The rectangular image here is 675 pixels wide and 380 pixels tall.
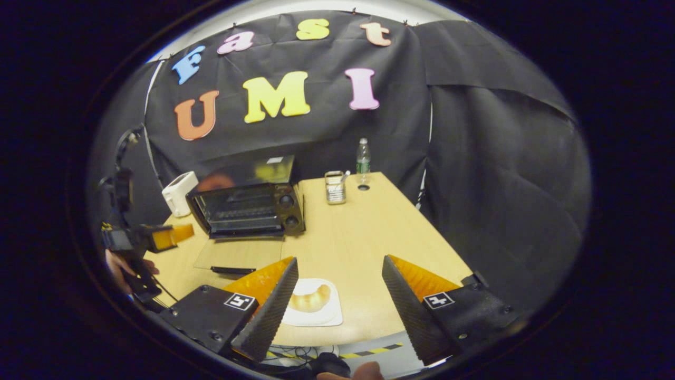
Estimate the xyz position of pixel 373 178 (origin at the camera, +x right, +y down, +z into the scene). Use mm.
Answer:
(172, -88, 820)

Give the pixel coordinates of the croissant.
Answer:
[311,300]

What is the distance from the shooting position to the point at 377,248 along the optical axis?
0.421 meters

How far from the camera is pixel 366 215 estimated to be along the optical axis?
0.555 metres

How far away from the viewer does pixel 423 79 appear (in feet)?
2.381

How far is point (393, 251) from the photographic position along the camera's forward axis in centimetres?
40.4

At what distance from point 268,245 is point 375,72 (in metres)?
1.069

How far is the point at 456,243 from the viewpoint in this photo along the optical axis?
79.0 centimetres

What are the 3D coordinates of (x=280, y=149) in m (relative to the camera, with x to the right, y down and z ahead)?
(-0.307, -0.265, 0.830)

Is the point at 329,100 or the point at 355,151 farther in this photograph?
the point at 355,151

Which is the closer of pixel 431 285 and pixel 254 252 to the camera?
pixel 431 285

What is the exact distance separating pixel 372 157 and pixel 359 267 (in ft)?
2.455

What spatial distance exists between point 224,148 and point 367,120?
81.2 centimetres

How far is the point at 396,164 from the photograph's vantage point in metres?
1.008

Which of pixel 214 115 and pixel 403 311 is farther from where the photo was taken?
pixel 214 115

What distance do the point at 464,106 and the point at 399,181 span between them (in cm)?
69.9

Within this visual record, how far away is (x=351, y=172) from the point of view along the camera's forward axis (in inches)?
38.36

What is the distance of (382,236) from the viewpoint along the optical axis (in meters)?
0.460
